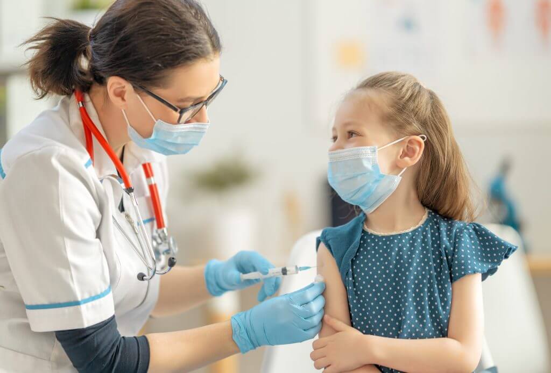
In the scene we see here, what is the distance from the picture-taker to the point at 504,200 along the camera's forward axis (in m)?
2.74

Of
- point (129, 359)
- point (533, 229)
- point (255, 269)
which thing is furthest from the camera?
point (533, 229)

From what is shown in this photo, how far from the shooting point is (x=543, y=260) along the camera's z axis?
2570 millimetres

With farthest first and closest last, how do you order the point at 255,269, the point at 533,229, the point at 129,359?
the point at 533,229, the point at 255,269, the point at 129,359

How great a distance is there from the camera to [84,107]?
1.33 m

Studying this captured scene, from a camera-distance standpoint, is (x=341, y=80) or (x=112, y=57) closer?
(x=112, y=57)

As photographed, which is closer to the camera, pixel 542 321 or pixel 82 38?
pixel 82 38

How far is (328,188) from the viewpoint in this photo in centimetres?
290

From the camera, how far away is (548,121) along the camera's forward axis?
288 centimetres

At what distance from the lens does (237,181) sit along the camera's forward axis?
2891mm

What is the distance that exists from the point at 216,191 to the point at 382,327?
177cm

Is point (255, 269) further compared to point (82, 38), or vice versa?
point (255, 269)

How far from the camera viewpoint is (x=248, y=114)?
2.98m

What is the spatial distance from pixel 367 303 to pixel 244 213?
61.9 inches

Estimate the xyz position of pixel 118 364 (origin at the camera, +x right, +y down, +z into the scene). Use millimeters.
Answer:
(-334, 379, 1188)

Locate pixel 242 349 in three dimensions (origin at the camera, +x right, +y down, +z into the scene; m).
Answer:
(-0.07, 0.37, 1.27)

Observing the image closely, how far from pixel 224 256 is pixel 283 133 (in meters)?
0.75

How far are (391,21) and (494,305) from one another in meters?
1.72

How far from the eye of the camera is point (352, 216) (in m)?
2.69

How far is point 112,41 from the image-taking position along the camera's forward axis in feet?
3.99

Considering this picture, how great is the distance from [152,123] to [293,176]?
171 cm

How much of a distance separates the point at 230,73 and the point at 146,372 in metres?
2.03

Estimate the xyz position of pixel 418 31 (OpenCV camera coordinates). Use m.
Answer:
(0.74, -0.80, 2.88)
